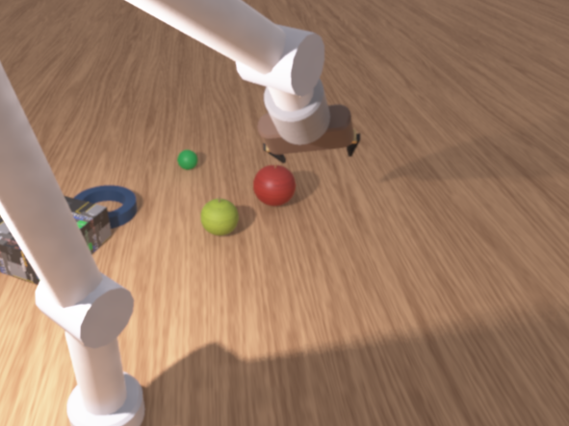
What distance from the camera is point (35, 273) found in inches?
28.73

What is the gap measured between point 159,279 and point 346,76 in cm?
108.5

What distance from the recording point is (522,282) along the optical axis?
2.719 ft

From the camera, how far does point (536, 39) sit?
2157 millimetres

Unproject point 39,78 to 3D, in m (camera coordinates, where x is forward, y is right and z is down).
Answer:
(1.471, -0.723, -0.398)

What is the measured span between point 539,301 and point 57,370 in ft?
2.267

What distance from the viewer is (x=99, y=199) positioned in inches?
36.93

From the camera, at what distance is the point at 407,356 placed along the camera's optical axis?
0.683 meters

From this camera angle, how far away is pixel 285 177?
929 mm

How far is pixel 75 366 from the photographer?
501 millimetres

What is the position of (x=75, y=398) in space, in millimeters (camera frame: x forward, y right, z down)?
(550, -230, 204)

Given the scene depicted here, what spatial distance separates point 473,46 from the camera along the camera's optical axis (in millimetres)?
2018

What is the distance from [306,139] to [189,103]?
828 mm

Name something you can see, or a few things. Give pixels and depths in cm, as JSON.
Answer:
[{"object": "ball", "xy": [187, 160], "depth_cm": 103.6}]
